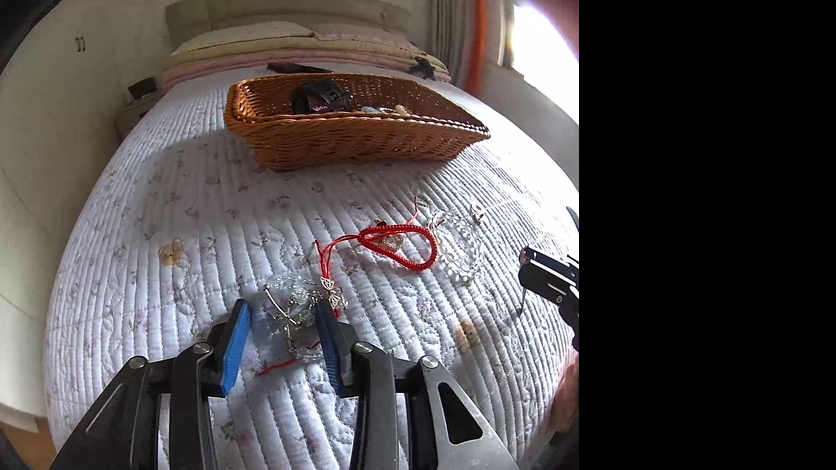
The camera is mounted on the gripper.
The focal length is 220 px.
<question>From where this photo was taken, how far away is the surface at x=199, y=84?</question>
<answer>57.5 centimetres.</answer>
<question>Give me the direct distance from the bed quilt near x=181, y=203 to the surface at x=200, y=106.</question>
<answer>32.1 centimetres.</answer>
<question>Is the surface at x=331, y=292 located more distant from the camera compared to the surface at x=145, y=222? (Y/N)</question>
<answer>N.</answer>
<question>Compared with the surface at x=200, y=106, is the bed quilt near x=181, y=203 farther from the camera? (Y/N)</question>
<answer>N.</answer>
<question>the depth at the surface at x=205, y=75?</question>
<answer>72.5 centimetres.</answer>
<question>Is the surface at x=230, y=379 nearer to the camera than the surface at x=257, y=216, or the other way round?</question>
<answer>The surface at x=230, y=379.</answer>
